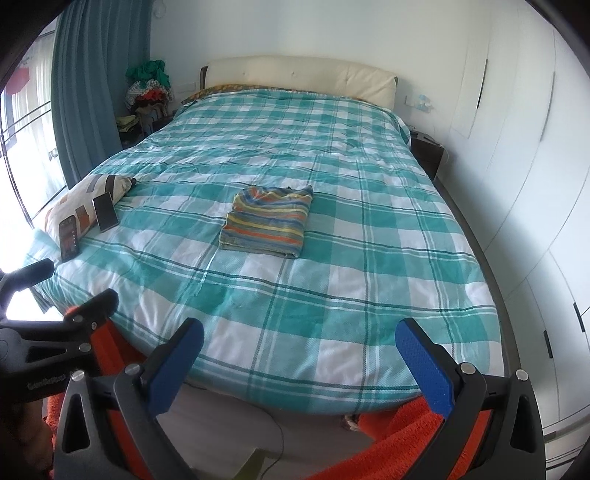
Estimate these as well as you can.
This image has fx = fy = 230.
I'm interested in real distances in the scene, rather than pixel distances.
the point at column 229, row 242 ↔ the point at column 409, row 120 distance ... 203.6 cm
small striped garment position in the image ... column 268, row 222
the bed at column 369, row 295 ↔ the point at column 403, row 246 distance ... 18.8 cm
